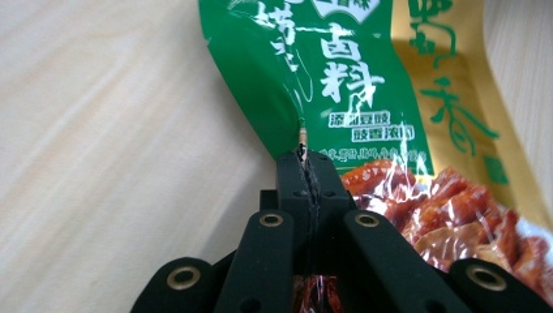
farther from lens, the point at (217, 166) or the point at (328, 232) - the point at (217, 166)
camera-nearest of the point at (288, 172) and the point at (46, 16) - the point at (288, 172)
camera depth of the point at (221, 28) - 11.8 centimeters
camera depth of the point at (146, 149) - 12.7 centimeters
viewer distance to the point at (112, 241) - 11.0 centimeters
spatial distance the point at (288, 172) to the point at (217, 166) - 4.8 centimeters
